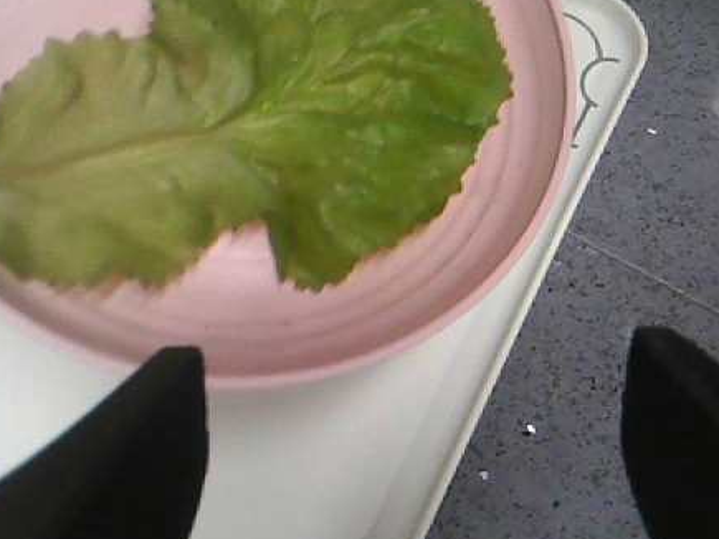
how far is the tray at [328, 476] away from the gripper tips
(Unit: centimeters) Tell me briefly.
The tray at [328, 476] is located 19.2 centimeters from the end effector's fingertips.
